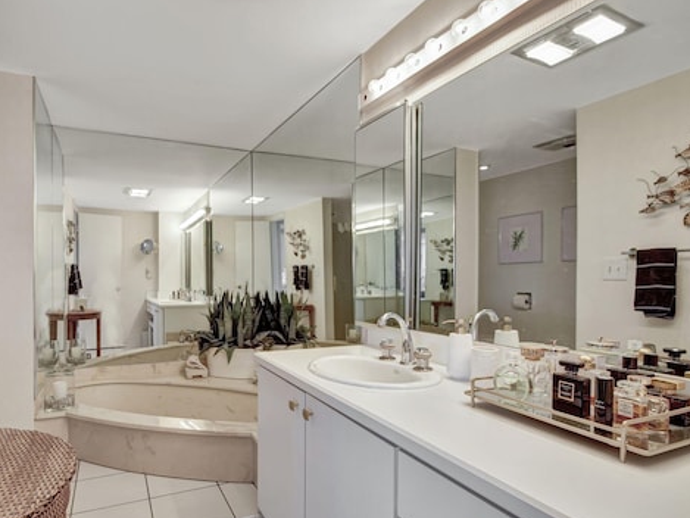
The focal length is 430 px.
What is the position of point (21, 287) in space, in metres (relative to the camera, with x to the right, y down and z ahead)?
(-1.74, 0.16, 2.12)

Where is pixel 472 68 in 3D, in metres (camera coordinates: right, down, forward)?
(0.46, -0.70, 1.64)

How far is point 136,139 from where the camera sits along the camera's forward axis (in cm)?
327

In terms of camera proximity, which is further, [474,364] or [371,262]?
[371,262]

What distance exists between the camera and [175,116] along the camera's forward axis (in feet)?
9.46

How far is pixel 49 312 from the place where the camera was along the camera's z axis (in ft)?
8.75

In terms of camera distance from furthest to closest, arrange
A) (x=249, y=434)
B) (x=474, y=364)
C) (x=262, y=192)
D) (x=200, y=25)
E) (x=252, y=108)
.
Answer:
(x=262, y=192), (x=252, y=108), (x=249, y=434), (x=200, y=25), (x=474, y=364)

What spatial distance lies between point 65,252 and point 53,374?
3.76ft

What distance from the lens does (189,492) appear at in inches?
84.9

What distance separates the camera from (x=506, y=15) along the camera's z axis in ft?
4.84

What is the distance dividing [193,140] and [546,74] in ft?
9.05

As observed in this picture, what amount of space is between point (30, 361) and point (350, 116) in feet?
7.33

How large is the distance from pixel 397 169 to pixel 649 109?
3.39 ft

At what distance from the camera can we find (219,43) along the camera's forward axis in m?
1.99

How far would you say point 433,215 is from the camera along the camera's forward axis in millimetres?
1841

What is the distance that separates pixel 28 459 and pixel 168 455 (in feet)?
4.97

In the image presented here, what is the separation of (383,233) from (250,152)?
6.64ft

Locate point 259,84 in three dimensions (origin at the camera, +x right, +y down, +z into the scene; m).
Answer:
(-0.50, -1.01, 2.44)

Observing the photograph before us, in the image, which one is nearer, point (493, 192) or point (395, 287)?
point (493, 192)

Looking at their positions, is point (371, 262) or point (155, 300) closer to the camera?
point (371, 262)

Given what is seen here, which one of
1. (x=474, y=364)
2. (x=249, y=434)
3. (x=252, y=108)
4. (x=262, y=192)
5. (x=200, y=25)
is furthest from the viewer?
(x=262, y=192)

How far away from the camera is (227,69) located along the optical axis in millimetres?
2244

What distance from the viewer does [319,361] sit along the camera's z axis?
173 cm
